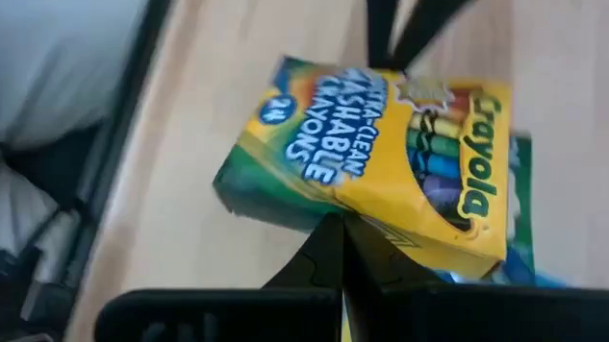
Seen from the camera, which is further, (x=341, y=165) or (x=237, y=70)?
(x=237, y=70)

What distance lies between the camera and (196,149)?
18.7cm

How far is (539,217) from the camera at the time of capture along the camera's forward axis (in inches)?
6.52

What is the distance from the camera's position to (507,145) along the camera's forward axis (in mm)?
92

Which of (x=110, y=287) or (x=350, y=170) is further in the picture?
(x=110, y=287)

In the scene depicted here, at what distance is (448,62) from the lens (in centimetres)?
18.8

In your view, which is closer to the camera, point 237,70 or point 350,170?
point 350,170

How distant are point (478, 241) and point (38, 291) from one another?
220 mm

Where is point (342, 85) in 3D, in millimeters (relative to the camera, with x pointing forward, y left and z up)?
(104, -13, 29)

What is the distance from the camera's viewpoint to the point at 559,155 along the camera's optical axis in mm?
172

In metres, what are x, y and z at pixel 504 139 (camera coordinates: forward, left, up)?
(0.093, -0.060, 0.009)

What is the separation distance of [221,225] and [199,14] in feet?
0.466

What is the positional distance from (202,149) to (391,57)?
123 mm

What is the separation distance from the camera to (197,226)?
0.177 meters

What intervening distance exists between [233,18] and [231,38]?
0.60 inches

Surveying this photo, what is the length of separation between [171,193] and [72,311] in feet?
0.272

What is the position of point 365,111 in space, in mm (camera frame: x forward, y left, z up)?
(98, -19, 19)

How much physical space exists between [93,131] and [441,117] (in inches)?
8.01

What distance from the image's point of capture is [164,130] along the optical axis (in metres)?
0.192

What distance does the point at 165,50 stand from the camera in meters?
0.204

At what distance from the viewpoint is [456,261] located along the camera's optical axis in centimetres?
8.6

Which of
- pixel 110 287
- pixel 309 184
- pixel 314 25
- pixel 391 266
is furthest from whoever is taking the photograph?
pixel 314 25

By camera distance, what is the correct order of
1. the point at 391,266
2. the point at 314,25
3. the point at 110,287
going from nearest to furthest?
the point at 391,266
the point at 110,287
the point at 314,25
